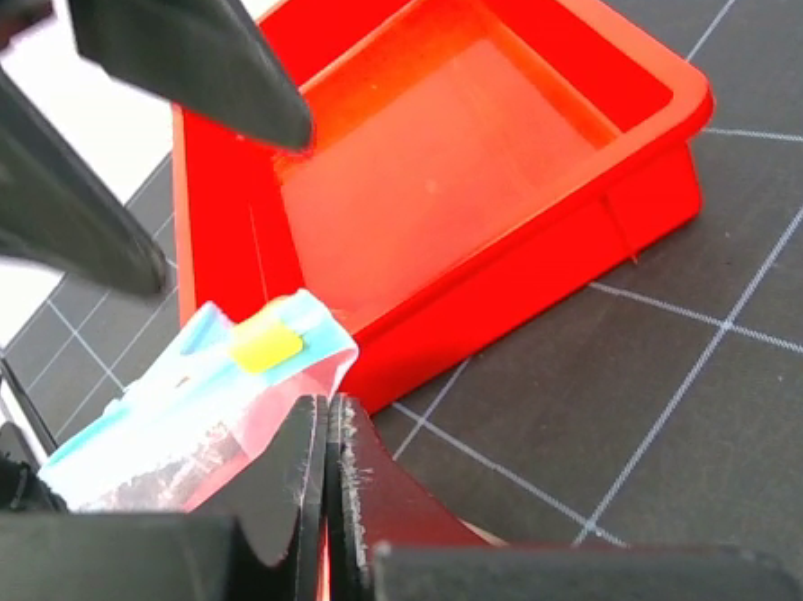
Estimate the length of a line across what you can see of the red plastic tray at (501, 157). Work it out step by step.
Physical size ~ 28.1 cm
Edges: (274, 296), (605, 5)
Size in pixels = sqrt((605 - 274)**2 + (296 - 5)**2) = 441 px
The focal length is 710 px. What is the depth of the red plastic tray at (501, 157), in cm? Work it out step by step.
Distance from the camera = focal length * physical size / size in pixels = 710 * 28.1 / 441 = 45.2 cm
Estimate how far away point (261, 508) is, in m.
0.085
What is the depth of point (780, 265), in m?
0.311
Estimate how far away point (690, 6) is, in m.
0.439
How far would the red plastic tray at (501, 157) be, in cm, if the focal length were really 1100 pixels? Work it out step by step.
Distance from the camera = focal length * physical size / size in pixels = 1100 * 28.1 / 441 = 70.1 cm
